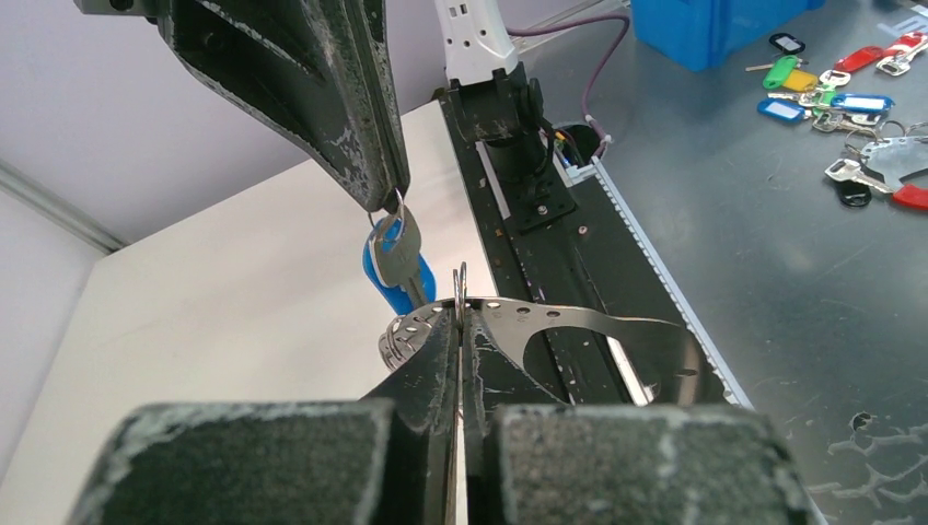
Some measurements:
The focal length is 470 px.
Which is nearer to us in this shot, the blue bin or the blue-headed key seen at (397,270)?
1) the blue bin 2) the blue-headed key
2
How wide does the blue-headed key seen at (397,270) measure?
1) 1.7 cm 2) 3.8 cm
1
